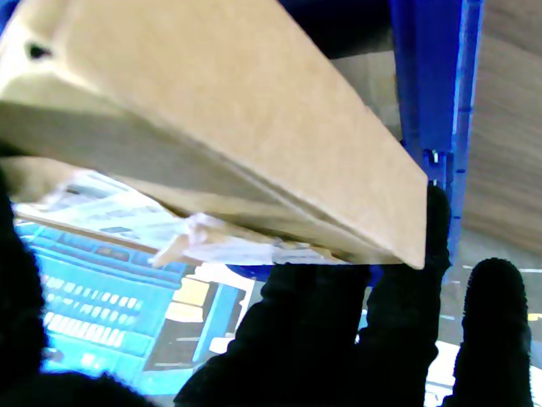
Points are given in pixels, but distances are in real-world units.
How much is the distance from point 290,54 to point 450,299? ~16.3 inches
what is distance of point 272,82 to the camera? About 2.4 inches from the camera.
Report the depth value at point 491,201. I'd say 14.5 inches.
